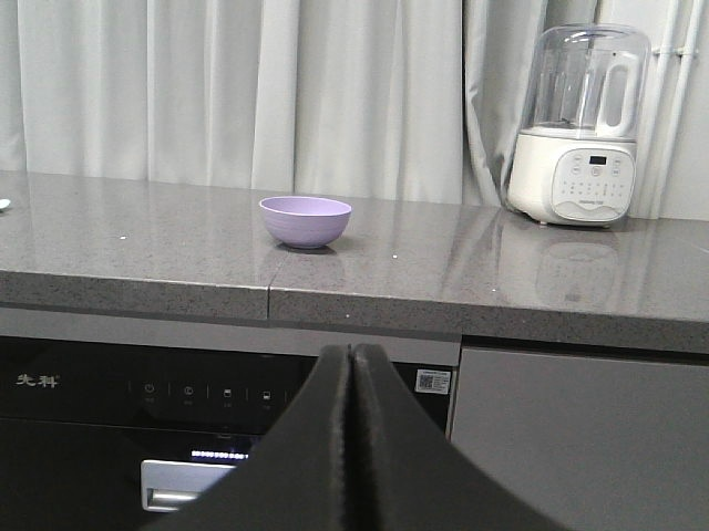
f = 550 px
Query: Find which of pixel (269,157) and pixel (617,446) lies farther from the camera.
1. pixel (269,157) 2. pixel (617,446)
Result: 1. pixel (269,157)
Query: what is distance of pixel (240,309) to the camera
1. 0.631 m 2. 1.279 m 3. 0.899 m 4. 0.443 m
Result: 1. 0.631 m
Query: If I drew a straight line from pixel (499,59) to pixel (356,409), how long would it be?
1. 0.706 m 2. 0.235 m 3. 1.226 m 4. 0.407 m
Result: 3. 1.226 m
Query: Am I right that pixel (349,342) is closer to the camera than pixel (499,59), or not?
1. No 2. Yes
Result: 2. Yes
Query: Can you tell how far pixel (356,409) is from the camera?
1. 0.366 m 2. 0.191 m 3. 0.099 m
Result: 3. 0.099 m
